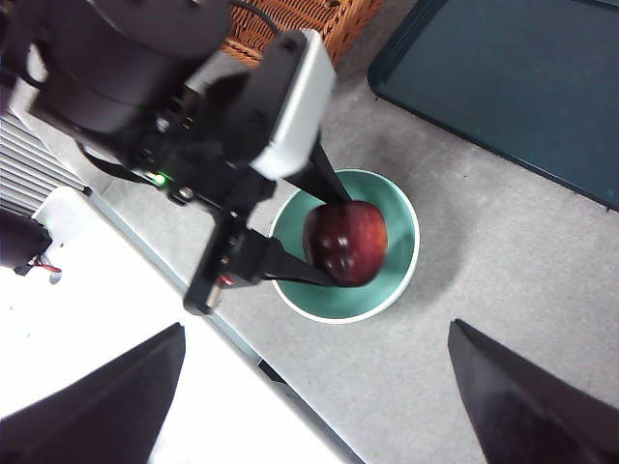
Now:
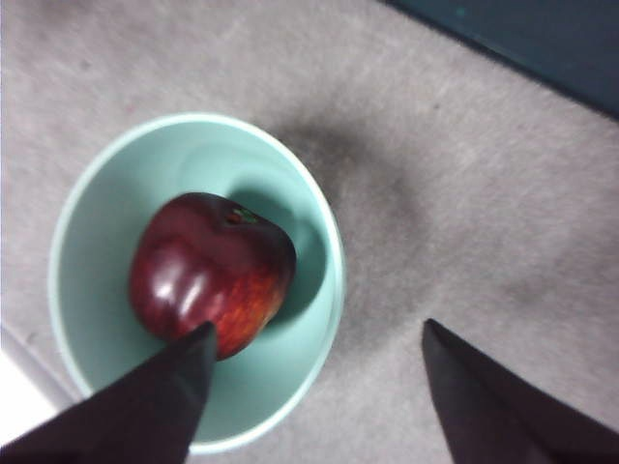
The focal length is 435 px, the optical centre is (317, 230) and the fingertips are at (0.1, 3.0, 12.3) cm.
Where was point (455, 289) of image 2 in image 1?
[475, 268]
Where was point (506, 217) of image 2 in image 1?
[503, 231]
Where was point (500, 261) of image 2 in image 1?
[499, 253]
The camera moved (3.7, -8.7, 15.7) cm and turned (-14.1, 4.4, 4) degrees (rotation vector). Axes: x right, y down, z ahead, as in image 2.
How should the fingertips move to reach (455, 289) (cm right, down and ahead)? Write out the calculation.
Match in image 1: (475, 268)
Lens distortion: small
Corrected for the turn = (475, 268) rotated by (14.1, -4.4, -4) degrees = (438, 151)
Parallax in y = 151 - 289 = -138 px
Pixels from centre = 151 - 230 = -79 px
Depth = (focal length * move down - pixels from centre * move ahead) / parallax = (435 * (-8.7) - (-79) * 15.7) / (-138) = (-3784.5 - (-1240.3)) / (-138) = -2544.2 / (-138) = 18.4 cm
Right of the camera = (x - centre x) * depth / focal length = (455 - 317) * 18.4 / 435 = 5.8 cm
Down from the camera = (y - centre y) * depth / focal length = (289 - 230) * 18.4 / 435 = 2.5 cm
Offset = (right, down, depth) - fingertips = (5.8, 2.5, 18.4) - (0.1, 3.0, 12.3) = (5.7, -0.5, 6.1) cm
Is that point where the fingertips would close? no
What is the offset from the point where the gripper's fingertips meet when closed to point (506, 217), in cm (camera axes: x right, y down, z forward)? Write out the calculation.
Match in image 1: (503, 231)
Lens distortion: small
Corrected for the turn = (503, 231) rotated by (14.1, -4.4, -4) degrees = (466, 111)
Parallax in y = 111 - 217 = -106 px
Pixels from centre = 111 - 230 = -119 px
Depth = (focal length * move down - pixels from centre * move ahead) / parallax = (435 * (-8.7) - (-119) * 15.7) / (-106) = (-3784.5 - (-1868.3)) / (-106) = -1916.2 / (-106) = 18.1 cm
Right of the camera = (x - centre x) * depth / focal length = (506 - 317) * 18.1 / 435 = 7.9 cm
Down from the camera = (y - centre y) * depth / focal length = (217 - 230) * 18.1 / 435 = -0.5 cm
Offset = (right, down, depth) - fingertips = (7.9, -0.5, 18.1) - (0.1, 3.0, 12.3) = (7.8, -3.5, 5.8) cm
Is that point where the fingertips would close? no
